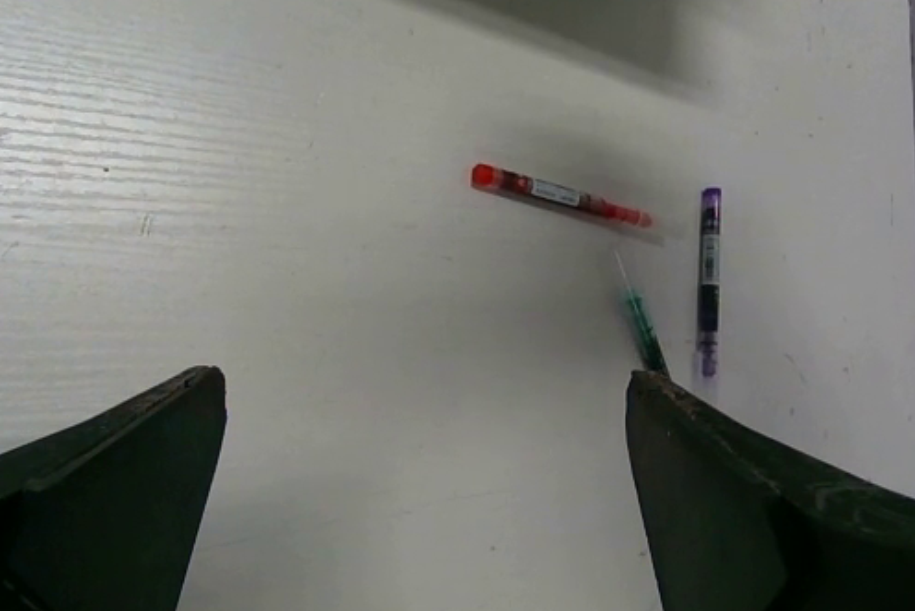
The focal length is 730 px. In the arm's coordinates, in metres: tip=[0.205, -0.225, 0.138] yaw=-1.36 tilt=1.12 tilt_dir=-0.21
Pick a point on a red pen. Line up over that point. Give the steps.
Red pen: pixel (487, 178)
Going straight down, the gripper lands at: (195, 374)
Gap right in the image ≈ 0.124 m
Gap up in the image ≈ 0.085 m
Image right, in the arm's axes = (cos(yaw), sin(yaw)) = (cos(-1.36), sin(-1.36)) = (0.209, -0.978)
Image up, in the arm's axes = (-sin(yaw), cos(yaw)) = (0.978, 0.209)
Move = gap right · image right + gap up · image up = 0.124 · (0.209, -0.978) + 0.085 · (0.978, 0.209) = (0.109, -0.104) m
Goal = tip + move = (0.205, -0.225) + (0.109, -0.104) = (0.314, -0.329) m
Length of the move = √(0.109² + (-0.104)²) = 0.151 m
Already lined up (within 0.02 m)? 0.151 ≥ 0.02, so no
